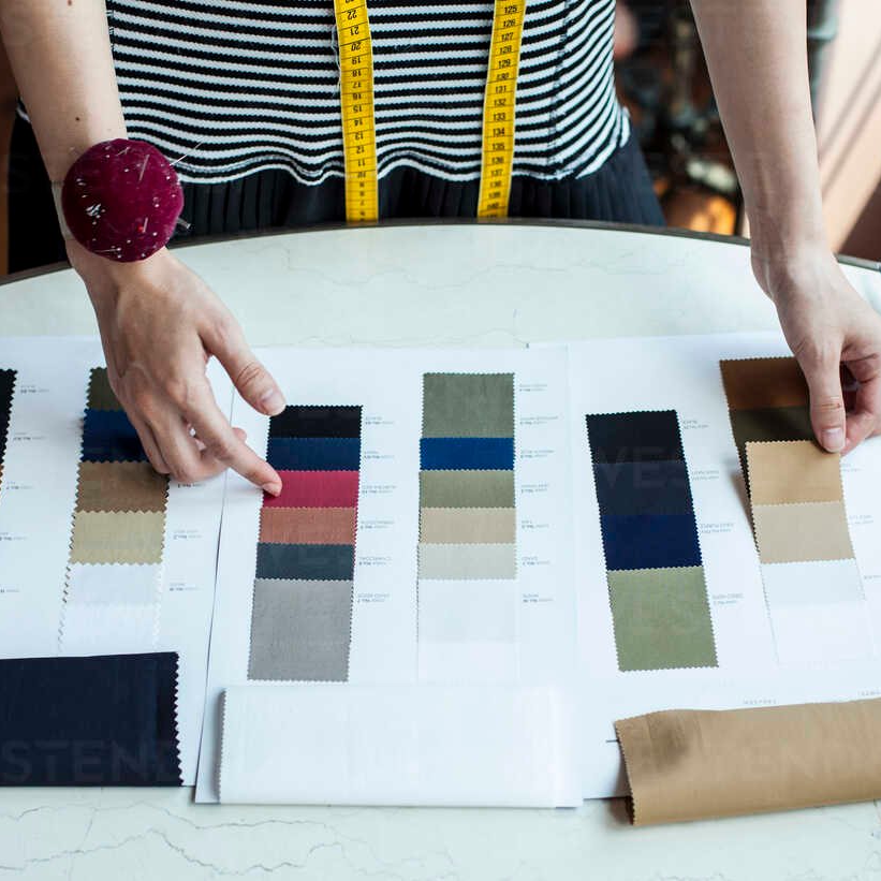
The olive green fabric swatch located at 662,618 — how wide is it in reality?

70 millimeters

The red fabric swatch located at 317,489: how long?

59 millimeters

